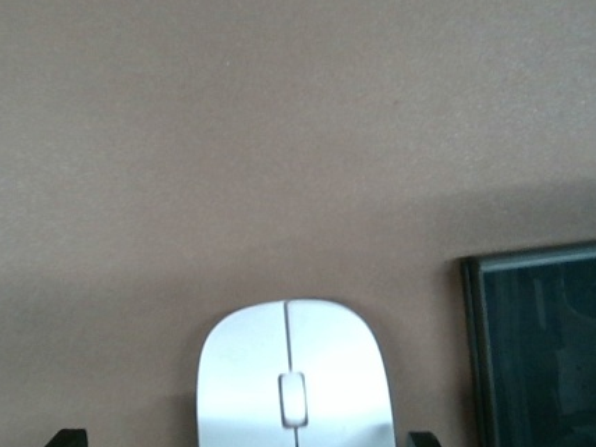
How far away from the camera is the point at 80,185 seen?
0.168m

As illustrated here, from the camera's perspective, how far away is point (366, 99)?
0.170m

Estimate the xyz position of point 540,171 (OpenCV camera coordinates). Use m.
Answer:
(0.076, -0.016, 0.171)

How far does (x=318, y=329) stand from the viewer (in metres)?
0.151

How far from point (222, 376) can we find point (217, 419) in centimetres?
1.2

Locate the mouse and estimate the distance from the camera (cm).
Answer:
(300,444), 14.7 cm

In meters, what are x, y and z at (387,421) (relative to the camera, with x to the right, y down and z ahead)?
(0.025, 0.056, 0.148)

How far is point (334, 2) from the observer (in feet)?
0.558

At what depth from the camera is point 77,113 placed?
0.168m

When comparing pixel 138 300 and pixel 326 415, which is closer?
pixel 326 415

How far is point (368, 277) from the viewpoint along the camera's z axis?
0.558 ft

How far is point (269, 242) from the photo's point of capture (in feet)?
0.556

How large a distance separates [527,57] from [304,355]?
114mm

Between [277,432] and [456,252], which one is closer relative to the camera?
[277,432]

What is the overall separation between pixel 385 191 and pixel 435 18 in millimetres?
55

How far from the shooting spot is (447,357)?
0.170 m
